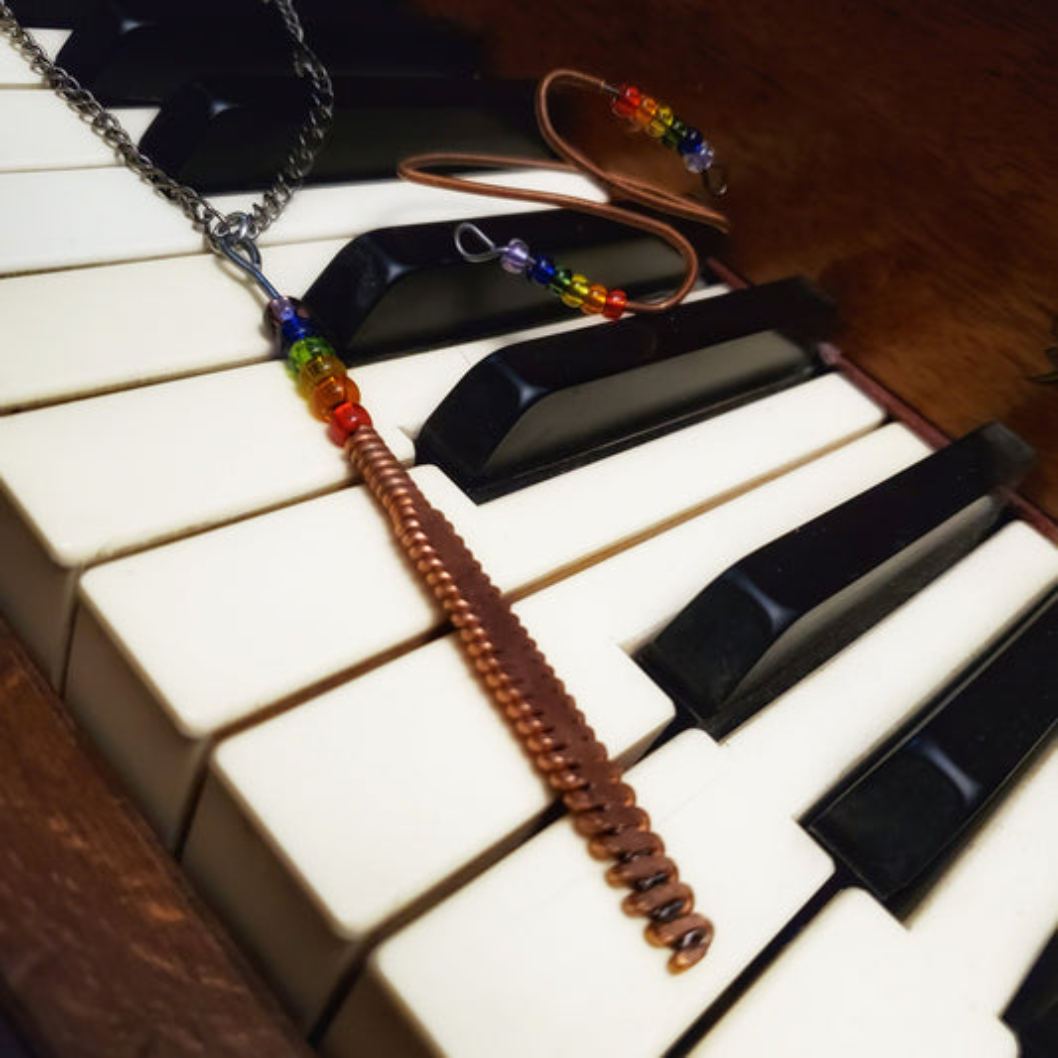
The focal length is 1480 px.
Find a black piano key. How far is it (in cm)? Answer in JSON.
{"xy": [616, 384], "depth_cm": 26.7}
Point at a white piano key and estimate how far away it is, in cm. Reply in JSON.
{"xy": [298, 610], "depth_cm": 22.3}
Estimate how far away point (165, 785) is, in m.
0.215
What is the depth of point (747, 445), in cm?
28.6
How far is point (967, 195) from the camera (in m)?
0.289
